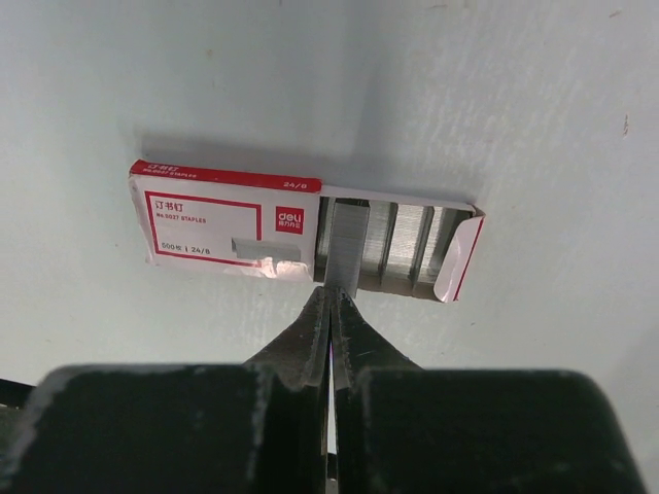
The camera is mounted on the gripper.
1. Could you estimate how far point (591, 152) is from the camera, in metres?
Looks like 0.129 metres.
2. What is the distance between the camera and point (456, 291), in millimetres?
Looks like 152 millimetres.
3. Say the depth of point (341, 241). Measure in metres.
0.146 metres from the camera.
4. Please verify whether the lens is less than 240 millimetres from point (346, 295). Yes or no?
Yes.
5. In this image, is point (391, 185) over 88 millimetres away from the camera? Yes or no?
Yes.
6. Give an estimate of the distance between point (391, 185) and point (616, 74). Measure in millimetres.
approx 73 millimetres
